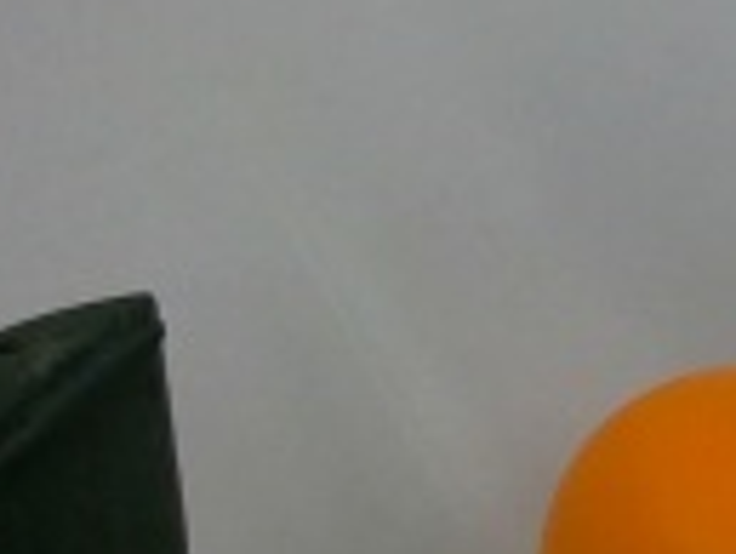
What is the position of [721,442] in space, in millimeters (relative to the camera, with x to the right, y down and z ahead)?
(31, 15, 106)

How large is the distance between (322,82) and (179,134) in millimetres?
20

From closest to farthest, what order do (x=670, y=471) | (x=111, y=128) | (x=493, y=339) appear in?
(x=670, y=471) < (x=493, y=339) < (x=111, y=128)

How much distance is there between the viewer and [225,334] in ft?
0.514

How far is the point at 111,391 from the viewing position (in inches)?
3.27

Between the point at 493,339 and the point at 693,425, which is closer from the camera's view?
the point at 693,425

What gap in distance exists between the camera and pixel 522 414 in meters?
0.147

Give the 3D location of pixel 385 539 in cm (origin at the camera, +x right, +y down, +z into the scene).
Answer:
(0.2, 2.9, 14.2)

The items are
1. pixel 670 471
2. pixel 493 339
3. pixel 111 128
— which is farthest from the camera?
pixel 111 128

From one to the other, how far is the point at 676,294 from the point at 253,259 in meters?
0.052

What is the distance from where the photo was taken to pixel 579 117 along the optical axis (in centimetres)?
16.6

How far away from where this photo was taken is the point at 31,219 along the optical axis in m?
0.168

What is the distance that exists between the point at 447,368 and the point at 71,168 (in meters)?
0.056

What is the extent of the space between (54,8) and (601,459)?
0.358 ft

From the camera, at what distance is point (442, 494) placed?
143 millimetres

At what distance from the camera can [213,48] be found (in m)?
0.178

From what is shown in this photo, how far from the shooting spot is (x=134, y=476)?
0.086 metres

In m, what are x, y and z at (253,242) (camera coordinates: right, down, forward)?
(-0.013, -0.004, 0.163)

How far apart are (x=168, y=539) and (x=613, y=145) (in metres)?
0.094

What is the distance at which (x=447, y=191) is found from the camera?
6.42 inches

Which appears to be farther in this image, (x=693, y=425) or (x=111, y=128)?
(x=111, y=128)

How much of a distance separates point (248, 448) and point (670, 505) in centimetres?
5.9
